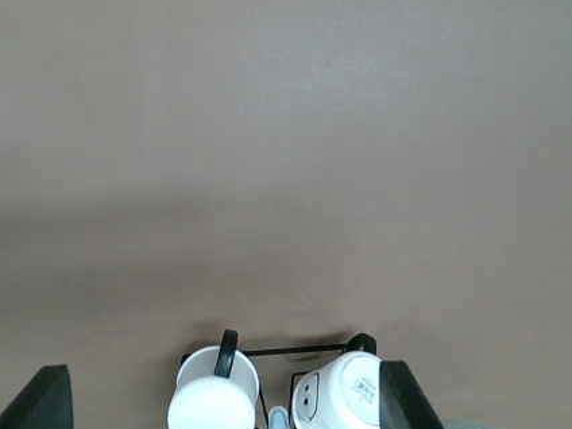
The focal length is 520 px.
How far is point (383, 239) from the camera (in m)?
0.640
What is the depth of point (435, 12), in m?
0.607
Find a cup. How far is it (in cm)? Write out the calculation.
Position in the image: (211, 412)
Edges: (175, 391), (256, 401)
Size in the image = sqrt((256 - 175)**2 + (401 - 391)**2) = 82 px
True size ~ 8.2 cm
Depth = focal length * true size / size in the image = 520 * 8.2 / 82 = 52.0 cm
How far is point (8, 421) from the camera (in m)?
0.118
